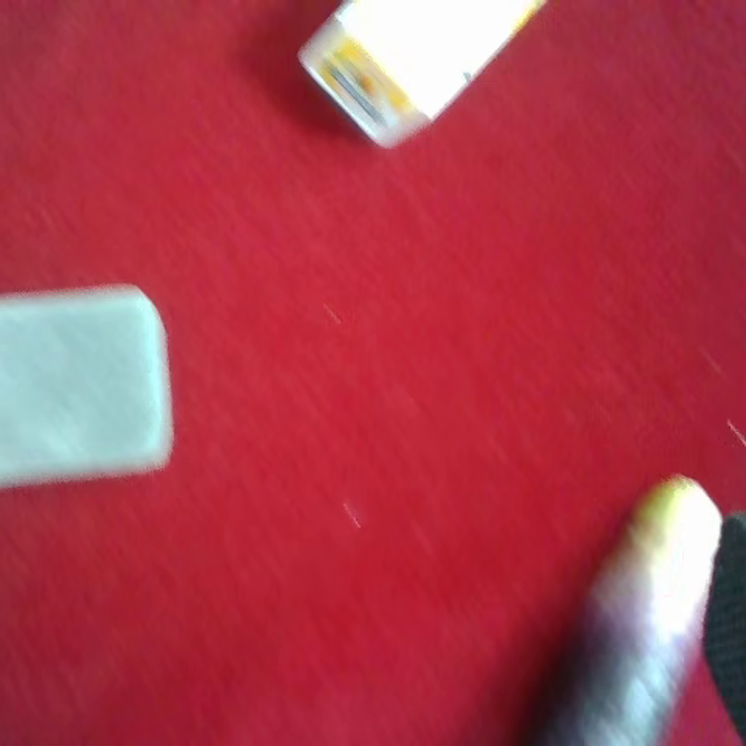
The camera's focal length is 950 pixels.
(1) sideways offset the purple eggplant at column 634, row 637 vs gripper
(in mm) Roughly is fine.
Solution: right 120 mm
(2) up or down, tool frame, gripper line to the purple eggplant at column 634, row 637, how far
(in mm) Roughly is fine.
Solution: down 147 mm
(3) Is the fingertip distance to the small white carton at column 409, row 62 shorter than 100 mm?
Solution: no
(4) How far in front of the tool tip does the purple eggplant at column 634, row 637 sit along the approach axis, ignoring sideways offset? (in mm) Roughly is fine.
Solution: 172 mm
